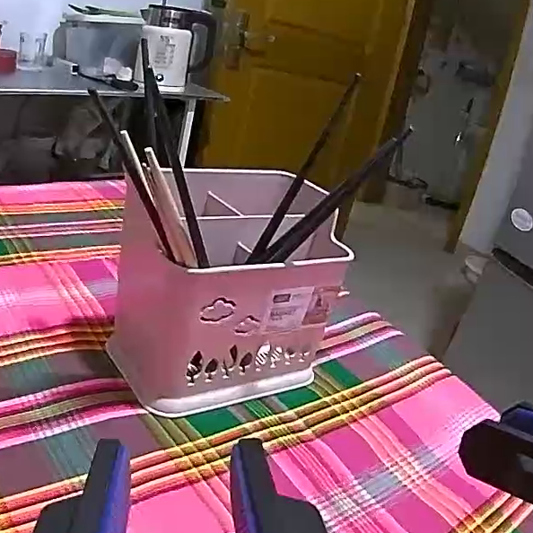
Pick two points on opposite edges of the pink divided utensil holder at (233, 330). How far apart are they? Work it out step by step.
Actual size ≈ 18.1 cm
Edge pixels: (217, 406), (246, 170)
Size in pixels = √((246 − 217)² + (406 − 170)²) = 238 px
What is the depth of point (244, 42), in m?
1.540
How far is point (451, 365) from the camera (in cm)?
129.5
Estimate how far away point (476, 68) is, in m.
3.374
